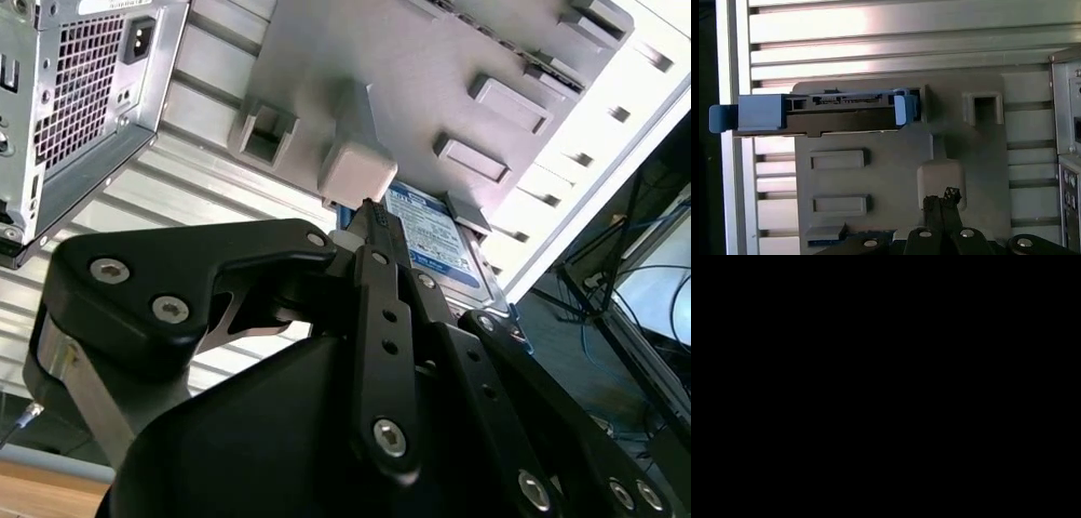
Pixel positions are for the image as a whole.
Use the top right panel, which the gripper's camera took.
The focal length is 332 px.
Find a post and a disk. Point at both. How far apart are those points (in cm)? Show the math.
Post: pixel (933, 176), depth ≈ 20.0 cm
Disk: pixel (832, 115), depth ≈ 19.4 cm
Gap in the image plane ≈ 7.0 cm
Depth gap = 20.0 - 19.4 = 0.6 cm
Distance = sqrt(gap in the image plane^2 + depth gap^2) = sqrt(7.0^2 + 0.6^2) = 7.0 cm
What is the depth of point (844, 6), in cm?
35.4
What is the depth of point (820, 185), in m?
0.341
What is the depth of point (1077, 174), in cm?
28.3
